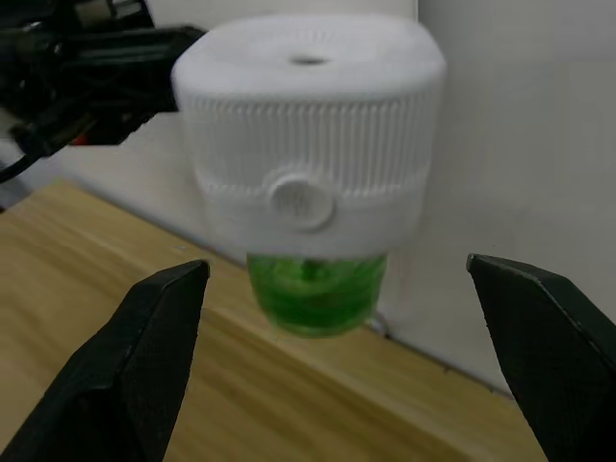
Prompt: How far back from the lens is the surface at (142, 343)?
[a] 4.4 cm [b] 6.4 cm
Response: b

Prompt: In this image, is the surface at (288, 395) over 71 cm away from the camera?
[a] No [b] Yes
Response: a

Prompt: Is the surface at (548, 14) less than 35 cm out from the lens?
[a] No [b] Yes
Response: b

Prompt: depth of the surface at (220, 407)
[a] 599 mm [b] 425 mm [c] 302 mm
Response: c

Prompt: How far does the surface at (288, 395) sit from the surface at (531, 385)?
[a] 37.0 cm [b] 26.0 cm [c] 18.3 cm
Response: b

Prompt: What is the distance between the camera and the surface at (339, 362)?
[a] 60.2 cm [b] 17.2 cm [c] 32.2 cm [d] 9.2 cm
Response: c

